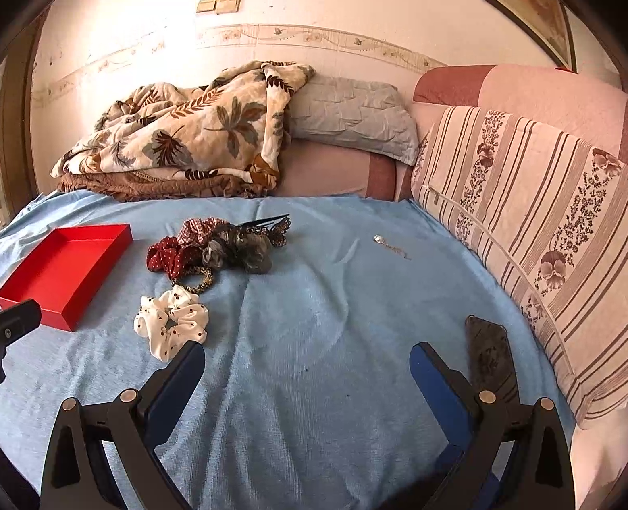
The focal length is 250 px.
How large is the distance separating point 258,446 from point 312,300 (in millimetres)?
195

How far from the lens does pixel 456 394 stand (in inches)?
2.53

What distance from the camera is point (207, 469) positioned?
4.93 inches

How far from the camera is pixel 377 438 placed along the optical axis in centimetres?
16.8

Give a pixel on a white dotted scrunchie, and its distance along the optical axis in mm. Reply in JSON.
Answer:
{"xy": [172, 319], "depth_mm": 228}

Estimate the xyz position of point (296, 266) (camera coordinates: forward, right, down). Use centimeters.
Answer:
(37.6, -2.6, 1.7)

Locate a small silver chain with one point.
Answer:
(395, 249)

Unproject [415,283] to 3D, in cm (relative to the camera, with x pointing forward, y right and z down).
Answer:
(37.1, 16.3, 4.4)

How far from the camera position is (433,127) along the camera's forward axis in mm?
570

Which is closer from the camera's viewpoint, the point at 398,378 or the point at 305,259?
the point at 398,378

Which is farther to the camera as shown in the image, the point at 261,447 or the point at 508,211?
the point at 508,211

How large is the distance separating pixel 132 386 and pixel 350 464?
8.40 inches

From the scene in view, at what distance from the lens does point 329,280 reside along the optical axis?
35.3 cm

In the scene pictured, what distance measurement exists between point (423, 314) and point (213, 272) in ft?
1.010

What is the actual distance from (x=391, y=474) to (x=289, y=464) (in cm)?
8.8

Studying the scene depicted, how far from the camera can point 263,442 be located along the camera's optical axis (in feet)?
0.514

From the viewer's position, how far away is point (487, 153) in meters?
0.389

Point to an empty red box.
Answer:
(62, 270)

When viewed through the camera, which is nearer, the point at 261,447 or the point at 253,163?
the point at 261,447

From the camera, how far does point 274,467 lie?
0.139m

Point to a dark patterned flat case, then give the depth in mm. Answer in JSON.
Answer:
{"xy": [488, 355], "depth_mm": 244}
